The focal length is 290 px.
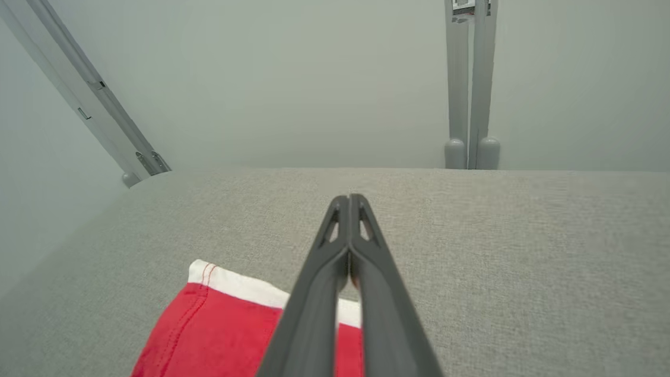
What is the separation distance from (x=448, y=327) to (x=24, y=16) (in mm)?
1149

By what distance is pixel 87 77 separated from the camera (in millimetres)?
848

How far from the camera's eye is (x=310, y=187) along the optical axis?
1.289 feet

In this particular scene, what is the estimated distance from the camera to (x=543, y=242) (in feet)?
0.791

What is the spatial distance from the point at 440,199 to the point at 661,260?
0.579 ft

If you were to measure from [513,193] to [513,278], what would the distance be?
0.364 feet

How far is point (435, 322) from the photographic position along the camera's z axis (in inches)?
8.39

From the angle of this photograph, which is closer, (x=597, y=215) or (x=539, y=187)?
(x=597, y=215)

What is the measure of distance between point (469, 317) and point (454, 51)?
17.83 inches

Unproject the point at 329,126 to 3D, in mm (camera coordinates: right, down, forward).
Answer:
(-12, -147, 694)

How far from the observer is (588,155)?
0.526 meters

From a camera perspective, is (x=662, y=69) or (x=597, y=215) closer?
(x=597, y=215)

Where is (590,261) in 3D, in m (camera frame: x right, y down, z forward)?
(0.197, 0.056, 0.218)

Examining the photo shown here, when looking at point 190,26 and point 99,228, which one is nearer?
point 99,228

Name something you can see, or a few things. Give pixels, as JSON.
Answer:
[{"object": "garment", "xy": [215, 329]}]

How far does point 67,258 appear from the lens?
0.422 meters

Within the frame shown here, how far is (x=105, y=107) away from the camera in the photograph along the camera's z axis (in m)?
0.886

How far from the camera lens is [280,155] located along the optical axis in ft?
2.697
